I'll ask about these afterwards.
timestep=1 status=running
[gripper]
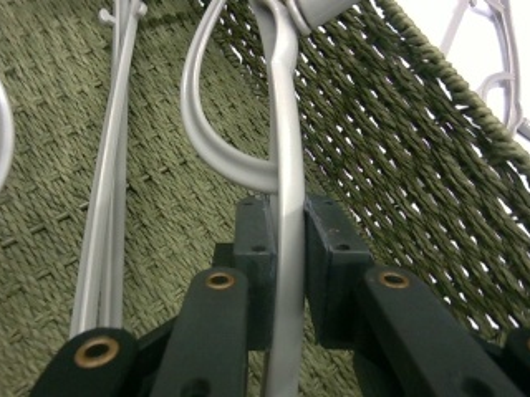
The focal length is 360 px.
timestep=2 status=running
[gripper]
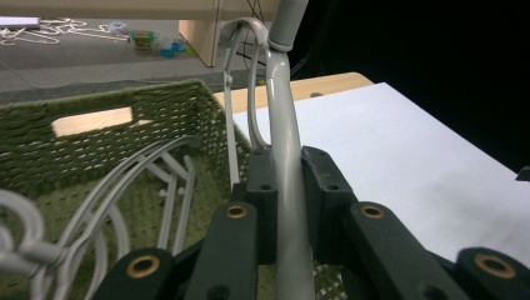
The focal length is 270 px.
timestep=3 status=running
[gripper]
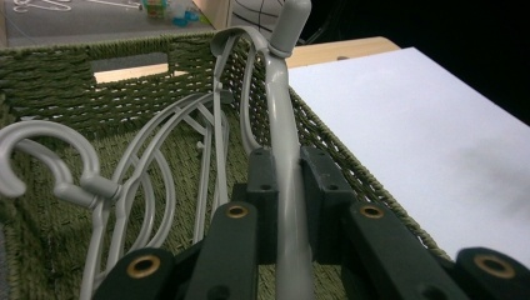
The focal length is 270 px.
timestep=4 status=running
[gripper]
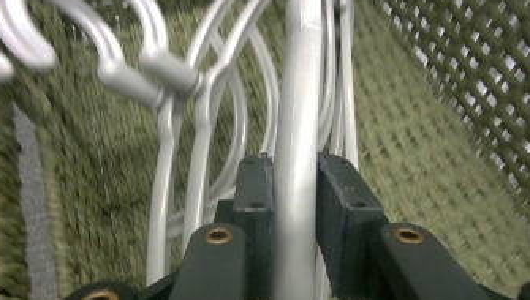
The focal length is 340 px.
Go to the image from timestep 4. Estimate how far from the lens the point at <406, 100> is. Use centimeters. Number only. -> 25.3
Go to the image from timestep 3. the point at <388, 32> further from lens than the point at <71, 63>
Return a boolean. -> True
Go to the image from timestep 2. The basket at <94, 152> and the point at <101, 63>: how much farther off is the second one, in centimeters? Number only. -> 128.3
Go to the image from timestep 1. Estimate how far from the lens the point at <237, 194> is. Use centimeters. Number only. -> 23.2
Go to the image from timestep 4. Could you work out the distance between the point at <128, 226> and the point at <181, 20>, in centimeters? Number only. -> 16.6
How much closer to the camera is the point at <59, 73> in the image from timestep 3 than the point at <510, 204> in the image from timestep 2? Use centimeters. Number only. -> 25.6
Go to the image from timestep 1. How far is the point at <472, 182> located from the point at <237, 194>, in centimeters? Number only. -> 13.1
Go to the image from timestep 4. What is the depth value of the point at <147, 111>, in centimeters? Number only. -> 23.9
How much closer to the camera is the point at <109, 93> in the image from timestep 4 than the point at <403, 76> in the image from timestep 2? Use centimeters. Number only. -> 96.4
